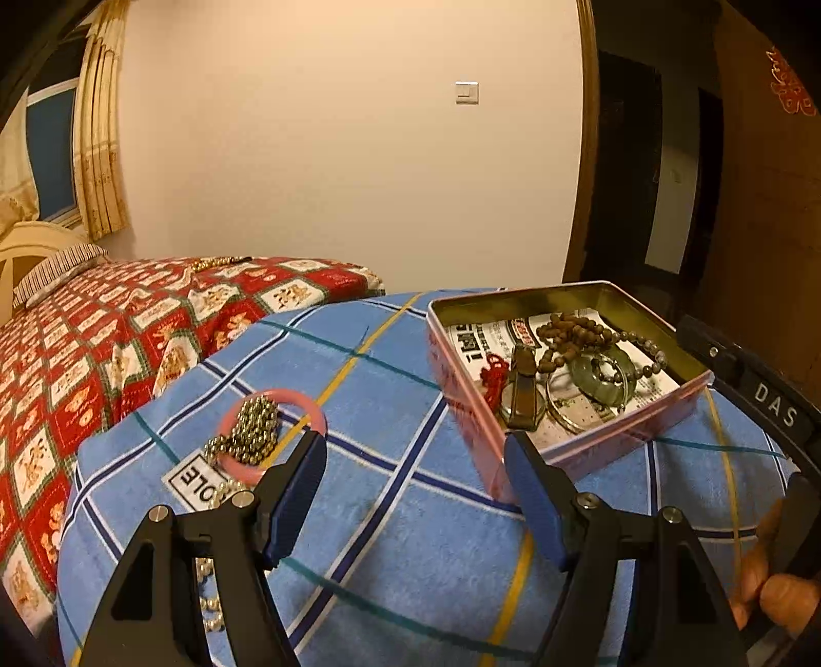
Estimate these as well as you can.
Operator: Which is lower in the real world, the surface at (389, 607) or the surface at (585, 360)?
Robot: The surface at (389, 607).
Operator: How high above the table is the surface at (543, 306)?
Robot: ~31 mm.
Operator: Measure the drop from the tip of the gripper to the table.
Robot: ~52 mm.
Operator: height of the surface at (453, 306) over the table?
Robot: ~41 mm.
